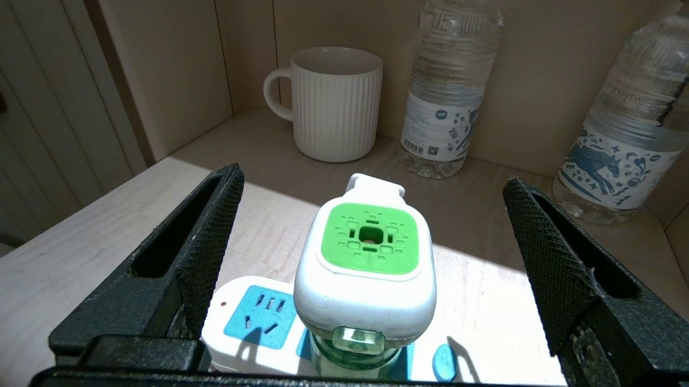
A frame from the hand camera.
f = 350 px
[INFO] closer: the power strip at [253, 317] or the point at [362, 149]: The power strip at [253, 317]
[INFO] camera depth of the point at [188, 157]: 36.0 cm
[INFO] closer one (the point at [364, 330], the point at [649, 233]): The point at [364, 330]
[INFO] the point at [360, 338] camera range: 10.7 cm
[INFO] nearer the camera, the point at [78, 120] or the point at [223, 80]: The point at [223, 80]
